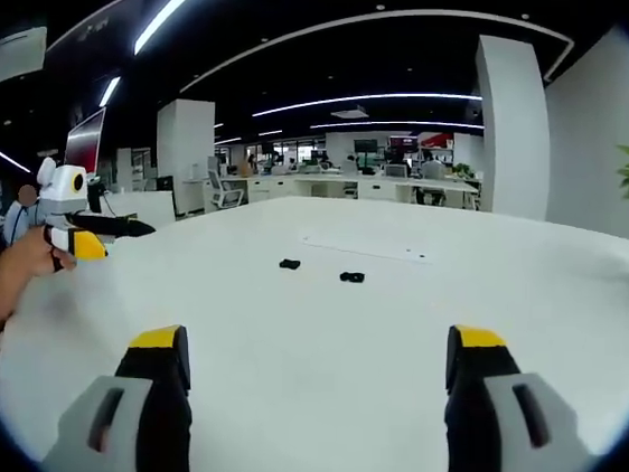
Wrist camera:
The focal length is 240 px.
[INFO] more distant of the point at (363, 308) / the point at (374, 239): The point at (374, 239).
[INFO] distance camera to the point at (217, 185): 319.0 centimeters.
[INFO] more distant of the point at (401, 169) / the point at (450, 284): The point at (401, 169).
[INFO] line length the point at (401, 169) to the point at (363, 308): 403.5 centimeters.
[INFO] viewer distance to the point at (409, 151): 434.8 centimeters.
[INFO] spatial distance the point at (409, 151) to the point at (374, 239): 462.0 centimeters.
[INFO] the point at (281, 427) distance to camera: 11.2 centimeters.
